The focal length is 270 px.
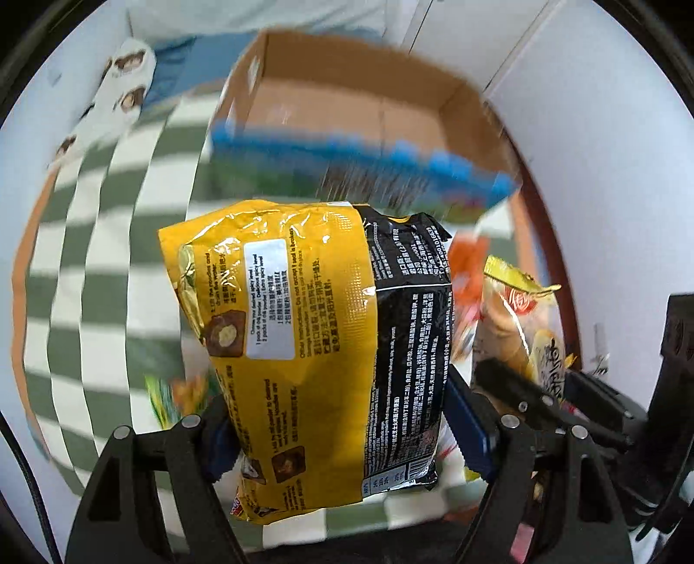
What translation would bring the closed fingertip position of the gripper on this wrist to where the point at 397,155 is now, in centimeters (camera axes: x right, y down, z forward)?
(4.7, -16.6, 9.4)

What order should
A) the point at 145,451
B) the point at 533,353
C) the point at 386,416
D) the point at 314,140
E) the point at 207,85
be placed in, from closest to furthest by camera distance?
the point at 145,451 → the point at 386,416 → the point at 533,353 → the point at 314,140 → the point at 207,85

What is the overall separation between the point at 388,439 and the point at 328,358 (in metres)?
0.05

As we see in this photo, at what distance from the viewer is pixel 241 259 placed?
0.07 metres

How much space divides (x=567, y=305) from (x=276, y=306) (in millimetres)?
1899

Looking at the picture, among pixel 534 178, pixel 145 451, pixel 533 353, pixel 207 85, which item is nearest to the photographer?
pixel 145 451

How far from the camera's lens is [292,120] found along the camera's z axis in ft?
1.00

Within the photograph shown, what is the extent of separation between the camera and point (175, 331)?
0.759ft

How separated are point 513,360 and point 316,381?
0.427ft

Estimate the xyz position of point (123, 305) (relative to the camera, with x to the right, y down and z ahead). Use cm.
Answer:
(-24.7, 1.3, 21.6)

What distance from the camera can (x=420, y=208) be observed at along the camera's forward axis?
0.32 m

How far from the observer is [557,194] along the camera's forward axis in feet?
4.13

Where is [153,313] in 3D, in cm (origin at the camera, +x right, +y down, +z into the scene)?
(-20.4, 2.0, 22.5)

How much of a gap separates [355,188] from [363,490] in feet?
0.90

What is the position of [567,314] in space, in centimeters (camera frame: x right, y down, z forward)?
(143.4, 13.6, 129.6)

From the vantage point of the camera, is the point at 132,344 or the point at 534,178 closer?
the point at 132,344

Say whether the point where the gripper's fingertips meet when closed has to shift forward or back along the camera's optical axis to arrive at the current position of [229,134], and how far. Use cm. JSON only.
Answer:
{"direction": "forward", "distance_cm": 5.2}

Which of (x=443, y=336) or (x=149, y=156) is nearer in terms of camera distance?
(x=443, y=336)

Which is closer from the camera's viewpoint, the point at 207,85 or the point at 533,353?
the point at 533,353

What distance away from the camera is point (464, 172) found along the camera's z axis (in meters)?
0.24

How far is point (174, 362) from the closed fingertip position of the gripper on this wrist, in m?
0.21

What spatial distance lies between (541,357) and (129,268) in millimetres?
384

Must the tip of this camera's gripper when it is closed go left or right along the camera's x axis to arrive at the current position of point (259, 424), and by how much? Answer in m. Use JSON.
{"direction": "left", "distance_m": 0.030}

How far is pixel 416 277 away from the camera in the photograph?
0.09 metres

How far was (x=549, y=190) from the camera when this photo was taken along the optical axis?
1321mm

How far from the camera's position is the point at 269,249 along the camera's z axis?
0.253 ft

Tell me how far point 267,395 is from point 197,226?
0.06m
